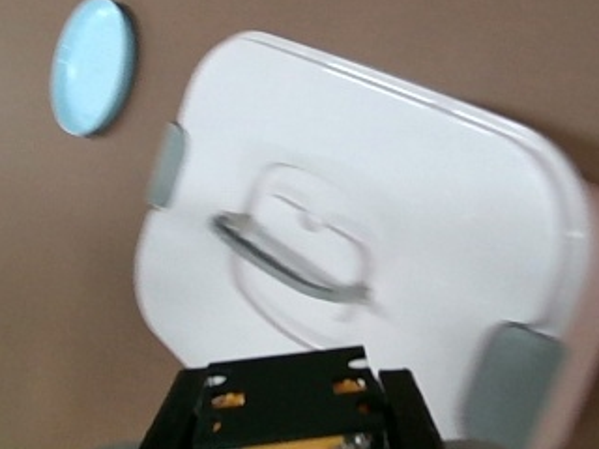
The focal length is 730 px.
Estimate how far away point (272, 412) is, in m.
0.130
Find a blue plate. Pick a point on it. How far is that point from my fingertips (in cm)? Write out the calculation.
Where the fingertips would meet: at (297, 405), depth ≈ 16.4 cm
Blue plate: at (98, 45), depth ≈ 95.7 cm
Forward = object depth − fingertip depth = 95.7 − 16.4 = 79.3 cm
Right of the fingertips ≈ -31.6 cm
Down from the fingertips ≈ -18.6 cm
Straight-line distance = √(forward² + right² + down²) = √(79.3² + (-31.6)² + (-18.6)²) = 87.4 cm
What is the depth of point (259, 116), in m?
0.490
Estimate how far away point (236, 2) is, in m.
0.783
